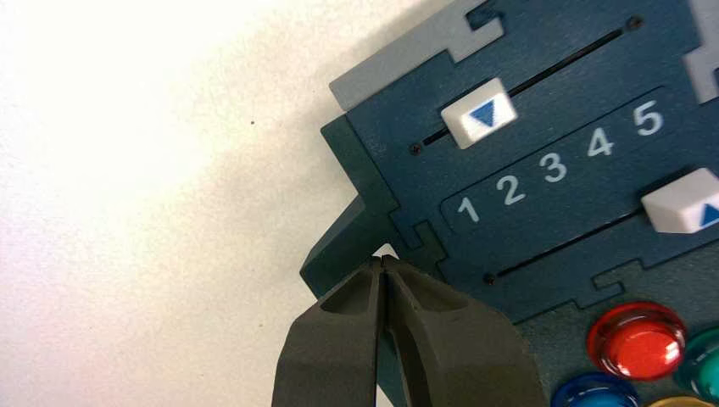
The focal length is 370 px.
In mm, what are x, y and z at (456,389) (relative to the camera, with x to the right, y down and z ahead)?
(18, 35, 69)

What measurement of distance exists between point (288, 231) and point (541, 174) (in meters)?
0.150

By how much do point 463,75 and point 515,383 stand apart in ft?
0.290

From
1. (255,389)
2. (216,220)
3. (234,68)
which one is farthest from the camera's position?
(255,389)

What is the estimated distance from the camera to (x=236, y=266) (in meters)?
0.239

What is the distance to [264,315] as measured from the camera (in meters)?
0.249

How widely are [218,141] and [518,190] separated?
16.5 cm

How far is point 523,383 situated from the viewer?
2.72 inches

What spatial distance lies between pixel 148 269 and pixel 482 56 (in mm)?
239

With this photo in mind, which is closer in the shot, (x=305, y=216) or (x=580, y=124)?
(x=580, y=124)

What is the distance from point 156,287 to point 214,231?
64mm

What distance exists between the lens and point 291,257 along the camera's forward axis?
0.766 feet

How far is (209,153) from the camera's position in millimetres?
216

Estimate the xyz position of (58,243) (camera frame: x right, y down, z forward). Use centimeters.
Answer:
(-20.2, 2.5, 24.5)

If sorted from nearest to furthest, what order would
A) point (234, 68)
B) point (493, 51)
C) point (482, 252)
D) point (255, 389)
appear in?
1. point (493, 51)
2. point (482, 252)
3. point (234, 68)
4. point (255, 389)

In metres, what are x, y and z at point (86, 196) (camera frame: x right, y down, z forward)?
(-0.173, -0.007, 0.232)

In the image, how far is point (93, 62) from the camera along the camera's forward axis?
0.671 feet

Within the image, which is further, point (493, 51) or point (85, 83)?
point (85, 83)

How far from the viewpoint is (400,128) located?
0.123 m

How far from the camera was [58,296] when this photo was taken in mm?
259

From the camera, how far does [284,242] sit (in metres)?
0.231

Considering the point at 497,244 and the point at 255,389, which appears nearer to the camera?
the point at 497,244

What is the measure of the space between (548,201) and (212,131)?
0.582 ft
